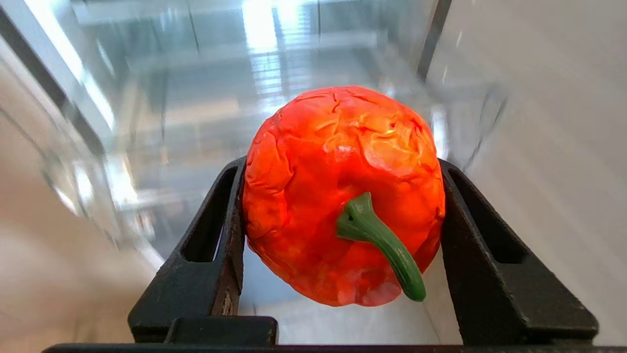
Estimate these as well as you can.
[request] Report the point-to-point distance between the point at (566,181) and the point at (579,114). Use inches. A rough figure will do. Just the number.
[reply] 3
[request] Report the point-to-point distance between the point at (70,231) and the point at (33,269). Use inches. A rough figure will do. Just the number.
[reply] 8
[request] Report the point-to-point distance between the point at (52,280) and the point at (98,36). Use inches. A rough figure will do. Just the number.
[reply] 28
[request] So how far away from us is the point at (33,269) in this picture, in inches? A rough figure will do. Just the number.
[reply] 30
